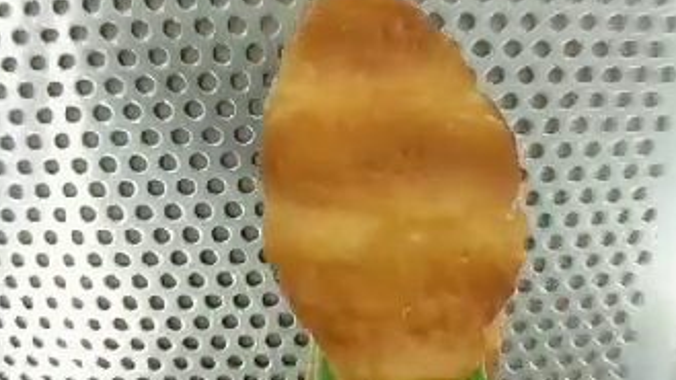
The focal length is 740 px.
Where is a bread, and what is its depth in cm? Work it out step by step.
Location: (391, 177)
Endpoints: (286, 295), (511, 287)
Span in pixels = √((511 − 286)² + (295 − 287)²) = 225 px
Physical span ≈ 3.5 cm
Depth = focal length × physical span ÷ span in pixels = 740 × 3.5 ÷ 225 = 11.5 cm
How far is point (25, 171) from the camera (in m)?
0.186
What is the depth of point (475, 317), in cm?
11.1
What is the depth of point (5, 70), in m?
0.175
